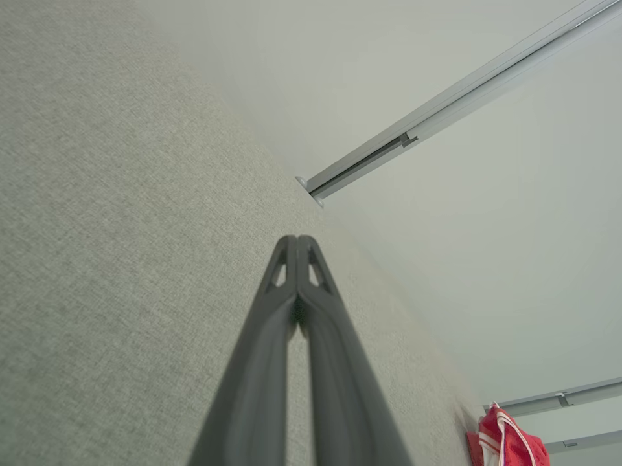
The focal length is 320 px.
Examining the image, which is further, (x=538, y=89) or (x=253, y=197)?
(x=538, y=89)

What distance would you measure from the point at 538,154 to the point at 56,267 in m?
0.811

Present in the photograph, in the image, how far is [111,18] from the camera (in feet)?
0.938

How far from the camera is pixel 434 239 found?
820 millimetres

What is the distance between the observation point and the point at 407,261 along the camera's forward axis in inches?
34.34

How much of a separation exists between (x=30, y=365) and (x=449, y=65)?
709 mm

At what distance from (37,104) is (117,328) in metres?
0.147

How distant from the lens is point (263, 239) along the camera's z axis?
0.300 metres

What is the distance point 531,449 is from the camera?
1.461 feet

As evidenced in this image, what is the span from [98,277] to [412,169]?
67.6 centimetres

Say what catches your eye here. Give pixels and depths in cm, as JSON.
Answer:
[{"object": "garment", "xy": [506, 443], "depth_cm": 43.6}]

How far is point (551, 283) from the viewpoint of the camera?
0.840 meters

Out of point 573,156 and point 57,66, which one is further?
point 573,156

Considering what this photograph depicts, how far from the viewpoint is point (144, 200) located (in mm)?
215

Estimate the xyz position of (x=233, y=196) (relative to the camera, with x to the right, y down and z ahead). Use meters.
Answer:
(-0.073, -0.035, 0.296)

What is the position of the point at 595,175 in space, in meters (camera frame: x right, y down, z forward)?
(0.606, -0.123, 0.664)

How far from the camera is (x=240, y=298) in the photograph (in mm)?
243

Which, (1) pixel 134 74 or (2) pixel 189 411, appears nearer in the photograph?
(2) pixel 189 411
